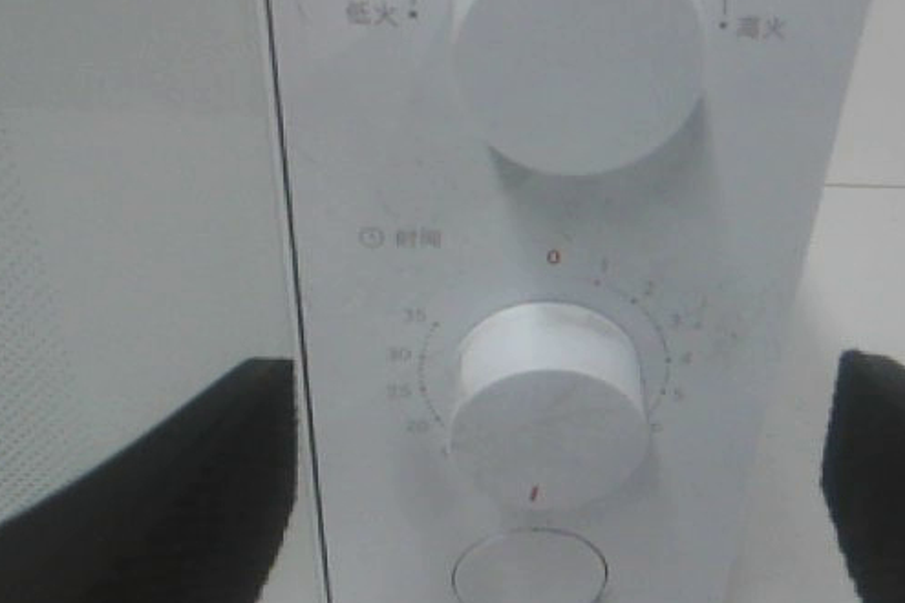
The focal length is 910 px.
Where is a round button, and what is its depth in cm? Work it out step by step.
Location: (527, 580)
Edge pixels: (454, 571), (603, 586)
Size in pixels = √((603 - 454)² + (586 - 571)²) = 150 px
Actual size ≈ 3.5 cm
Depth = focal length × actual size / size in pixels = 910 × 3.5 / 150 = 21.2 cm
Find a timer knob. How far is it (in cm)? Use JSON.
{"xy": [549, 404], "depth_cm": 16.2}
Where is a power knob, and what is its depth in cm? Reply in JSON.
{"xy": [576, 35], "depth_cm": 12.7}
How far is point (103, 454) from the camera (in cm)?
18.9
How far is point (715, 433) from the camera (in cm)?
19.2
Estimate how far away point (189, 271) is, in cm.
16.6
